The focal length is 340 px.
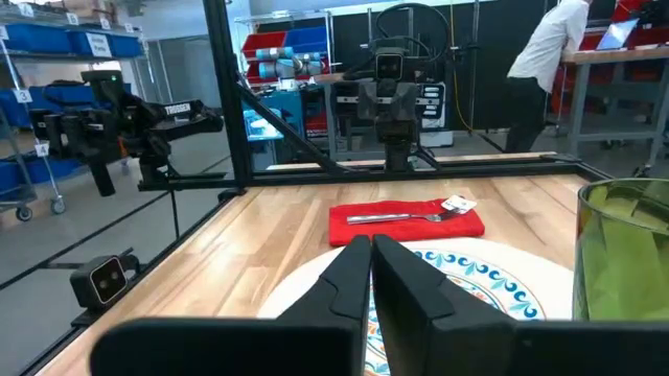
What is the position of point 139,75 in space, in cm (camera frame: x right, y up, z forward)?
(-232.1, 135.6, 395.5)

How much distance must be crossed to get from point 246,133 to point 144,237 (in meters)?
2.150

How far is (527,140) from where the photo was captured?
9.075ft

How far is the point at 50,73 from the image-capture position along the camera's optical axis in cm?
338.1

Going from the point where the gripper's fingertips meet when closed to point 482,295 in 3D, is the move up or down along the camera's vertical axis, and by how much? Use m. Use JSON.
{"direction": "down", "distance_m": 0.092}

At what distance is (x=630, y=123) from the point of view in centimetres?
285.5

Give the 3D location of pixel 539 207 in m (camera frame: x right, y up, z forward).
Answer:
(0.343, -0.029, 0.565)

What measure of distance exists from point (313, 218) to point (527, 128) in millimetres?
2712

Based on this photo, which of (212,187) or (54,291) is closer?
(212,187)

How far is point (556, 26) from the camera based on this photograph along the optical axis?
7.826 ft

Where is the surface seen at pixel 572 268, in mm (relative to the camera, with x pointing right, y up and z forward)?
(280, -93, 397)

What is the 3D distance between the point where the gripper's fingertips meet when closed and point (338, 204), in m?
0.543

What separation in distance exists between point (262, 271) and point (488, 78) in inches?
166.87

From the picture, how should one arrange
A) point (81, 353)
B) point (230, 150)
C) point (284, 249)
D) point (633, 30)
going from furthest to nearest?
point (633, 30) → point (230, 150) → point (284, 249) → point (81, 353)

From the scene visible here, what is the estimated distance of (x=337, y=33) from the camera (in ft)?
15.132

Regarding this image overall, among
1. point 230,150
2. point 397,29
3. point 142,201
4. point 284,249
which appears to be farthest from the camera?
point 397,29

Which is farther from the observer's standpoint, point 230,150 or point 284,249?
point 230,150

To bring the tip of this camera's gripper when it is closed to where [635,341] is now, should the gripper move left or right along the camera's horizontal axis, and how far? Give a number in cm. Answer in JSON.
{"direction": "right", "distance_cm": 2.0}

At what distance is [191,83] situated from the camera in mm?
3977

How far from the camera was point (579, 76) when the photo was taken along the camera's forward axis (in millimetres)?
2591

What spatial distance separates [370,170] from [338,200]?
143 mm

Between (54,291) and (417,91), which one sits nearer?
(417,91)

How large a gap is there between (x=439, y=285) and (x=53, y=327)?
85.37 inches

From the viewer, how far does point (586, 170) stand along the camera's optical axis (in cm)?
68.3

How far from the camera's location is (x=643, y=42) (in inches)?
128.85

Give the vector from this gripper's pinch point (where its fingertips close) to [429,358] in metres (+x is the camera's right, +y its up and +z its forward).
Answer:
(0.005, -0.011, -0.051)

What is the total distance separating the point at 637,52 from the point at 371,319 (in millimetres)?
3042
